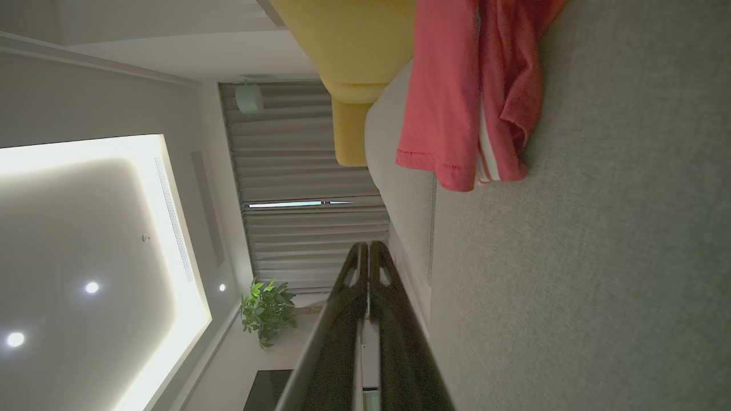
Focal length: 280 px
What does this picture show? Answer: It is a sideways view of a room with a folded reddish-pink garment on a grey upholstered surface, yellow cushions, curtains, a plant and a lit ceiling, with a dark gripper in front.
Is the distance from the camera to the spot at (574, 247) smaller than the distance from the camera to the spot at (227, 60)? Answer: yes
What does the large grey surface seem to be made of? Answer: It seems to be covered in woven fabric.
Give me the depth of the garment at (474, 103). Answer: 17.1cm
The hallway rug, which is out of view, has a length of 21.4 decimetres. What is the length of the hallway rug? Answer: 21.4 decimetres
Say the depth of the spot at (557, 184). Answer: 15.3cm
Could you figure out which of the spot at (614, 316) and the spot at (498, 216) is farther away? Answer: the spot at (498, 216)
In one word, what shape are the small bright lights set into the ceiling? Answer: Round
